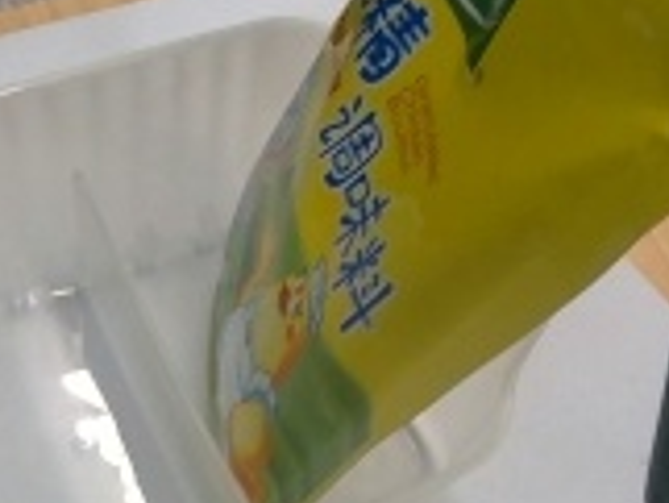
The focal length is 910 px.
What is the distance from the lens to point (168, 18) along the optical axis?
43.6cm

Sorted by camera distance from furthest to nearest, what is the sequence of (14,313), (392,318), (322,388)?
(14,313), (322,388), (392,318)

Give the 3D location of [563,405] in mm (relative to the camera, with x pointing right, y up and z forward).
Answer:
(78, -54, 331)

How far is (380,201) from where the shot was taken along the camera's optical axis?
0.650 ft

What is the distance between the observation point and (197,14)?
43.9cm

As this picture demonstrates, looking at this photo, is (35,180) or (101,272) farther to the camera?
(101,272)

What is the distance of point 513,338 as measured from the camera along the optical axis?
0.152 m

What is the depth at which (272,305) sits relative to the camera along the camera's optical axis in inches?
8.91

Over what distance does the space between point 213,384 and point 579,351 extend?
5.79 inches

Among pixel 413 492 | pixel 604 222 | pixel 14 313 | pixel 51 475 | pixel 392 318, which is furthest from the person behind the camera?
pixel 14 313

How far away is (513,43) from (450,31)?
2.4 centimetres

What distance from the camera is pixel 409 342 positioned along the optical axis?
0.177 meters

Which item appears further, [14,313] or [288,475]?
[14,313]

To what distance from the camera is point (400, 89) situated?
0.669 feet

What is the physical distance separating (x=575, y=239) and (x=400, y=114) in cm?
7.1

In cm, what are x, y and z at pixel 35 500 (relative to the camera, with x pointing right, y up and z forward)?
(-9.5, -8.0, 27.3)

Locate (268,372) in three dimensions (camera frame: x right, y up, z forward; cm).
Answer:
(-1.7, -3.0, 22.4)

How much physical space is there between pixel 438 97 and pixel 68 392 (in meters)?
0.173

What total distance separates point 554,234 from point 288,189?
10.0 centimetres

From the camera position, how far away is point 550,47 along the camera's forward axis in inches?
6.41

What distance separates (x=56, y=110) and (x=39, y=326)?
3.33 inches

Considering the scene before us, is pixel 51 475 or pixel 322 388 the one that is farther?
pixel 51 475

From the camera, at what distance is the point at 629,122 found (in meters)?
0.139
